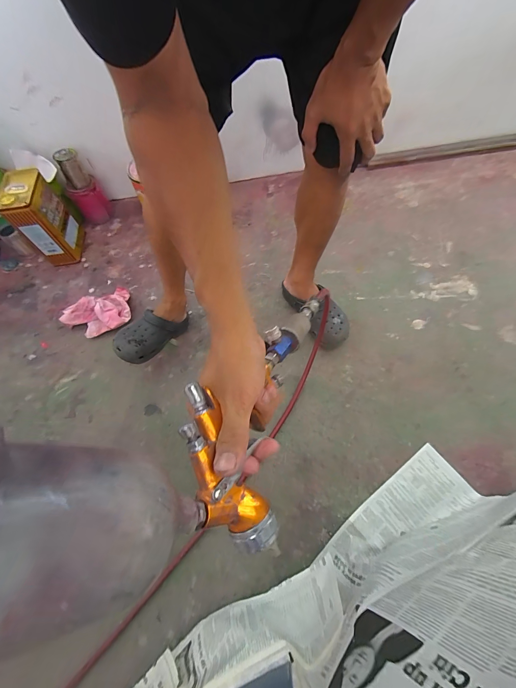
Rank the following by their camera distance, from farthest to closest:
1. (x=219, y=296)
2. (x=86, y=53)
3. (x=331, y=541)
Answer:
(x=86, y=53)
(x=331, y=541)
(x=219, y=296)

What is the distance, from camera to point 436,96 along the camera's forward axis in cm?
114.5

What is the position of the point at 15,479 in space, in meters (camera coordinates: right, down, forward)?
(-0.106, 0.059, 0.128)

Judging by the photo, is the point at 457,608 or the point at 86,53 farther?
the point at 86,53

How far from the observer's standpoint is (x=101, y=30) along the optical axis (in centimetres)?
24.6

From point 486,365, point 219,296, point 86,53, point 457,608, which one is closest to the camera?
point 219,296

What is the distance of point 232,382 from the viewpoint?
25.6cm

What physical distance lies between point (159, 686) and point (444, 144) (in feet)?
6.003

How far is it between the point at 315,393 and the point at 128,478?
26.60 inches

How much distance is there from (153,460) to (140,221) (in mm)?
1088

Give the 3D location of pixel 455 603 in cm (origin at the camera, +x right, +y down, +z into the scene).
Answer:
(21.7, 28.5, 32.2)

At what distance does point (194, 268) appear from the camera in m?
0.287

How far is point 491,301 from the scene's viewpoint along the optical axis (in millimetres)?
904

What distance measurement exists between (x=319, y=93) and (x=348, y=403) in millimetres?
647

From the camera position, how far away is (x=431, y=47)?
1.068 metres

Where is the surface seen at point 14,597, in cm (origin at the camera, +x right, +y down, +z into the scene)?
(-9.5, 9.9, 11.4)

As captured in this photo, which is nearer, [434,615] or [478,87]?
[434,615]

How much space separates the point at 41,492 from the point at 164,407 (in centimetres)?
69.1

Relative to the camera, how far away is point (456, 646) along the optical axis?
280 mm

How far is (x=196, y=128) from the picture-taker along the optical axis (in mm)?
275

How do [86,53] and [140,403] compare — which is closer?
[140,403]

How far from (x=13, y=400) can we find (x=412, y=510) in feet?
3.574

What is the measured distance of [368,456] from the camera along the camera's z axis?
0.719 meters
